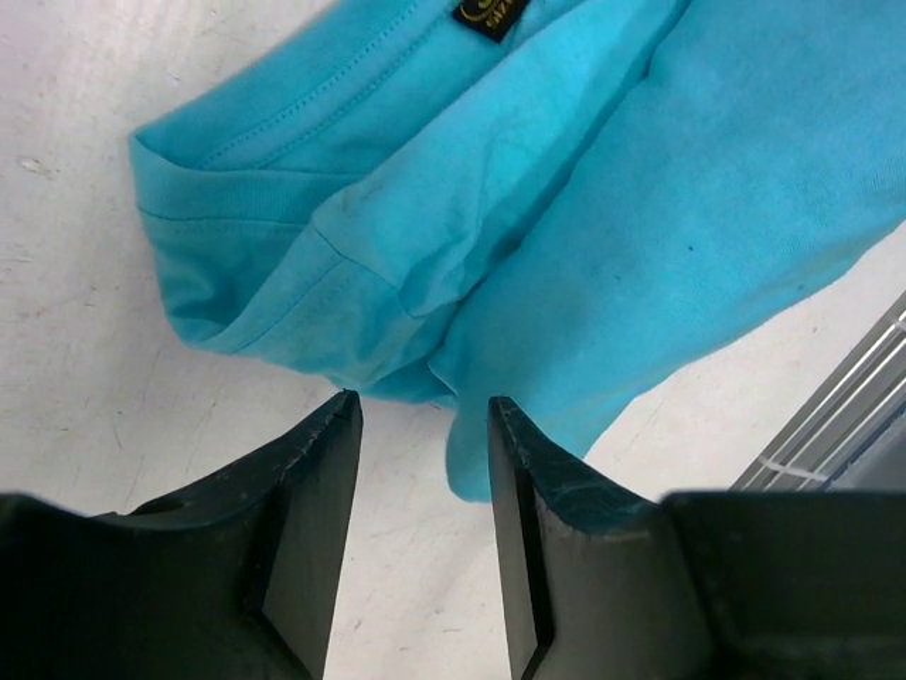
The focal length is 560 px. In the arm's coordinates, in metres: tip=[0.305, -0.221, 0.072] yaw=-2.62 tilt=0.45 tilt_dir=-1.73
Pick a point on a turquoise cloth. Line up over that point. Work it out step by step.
Turquoise cloth: at (416, 211)
Spot straight below the gripper: (397, 349)
Gap right in the image ≈ 0.007 m
Gap up in the image ≈ 0.043 m
Image right, in the arm's axes = (cos(yaw), sin(yaw)) = (cos(-2.62), sin(-2.62)) = (-0.867, -0.498)
Image up, in the arm's axes = (-sin(yaw), cos(yaw)) = (0.498, -0.867)
Move = gap right × image right + gap up × image up = 0.007 × (-0.867, -0.498) + 0.043 × (0.498, -0.867) = (0.015, -0.041) m
Goal = tip + move = (0.305, -0.221) + (0.015, -0.041) = (0.320, -0.262) m
Length of the move = √(0.015² + (-0.041)²) = 0.044 m
Lined up before the move (within 0.02 m)? 0.044 ≥ 0.02, so no
